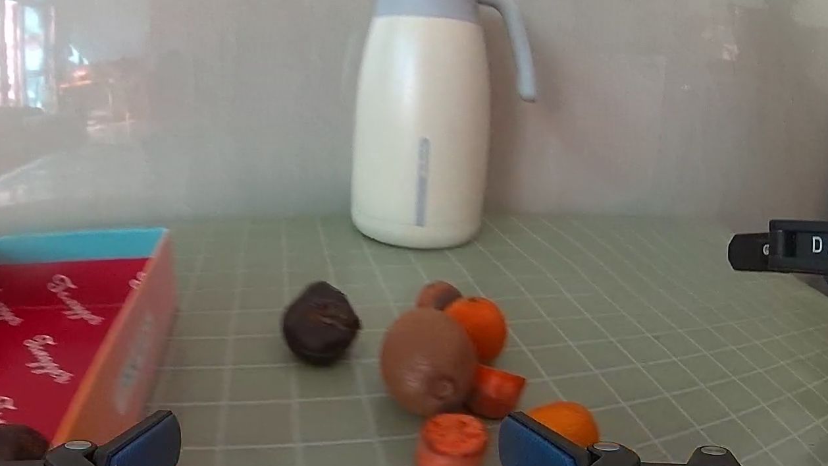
Tapping the red box at [12, 330] on its left edge sends it which way, toward the centre or away from the centre of the image?
toward the centre
Which side of centre, right or left, is the only one the part of the red box at [12, 330] is absent from?
right
Assuming identical actual sizes, which would cover more pixels: the brown kiwi or the cream thermos jug?
the brown kiwi
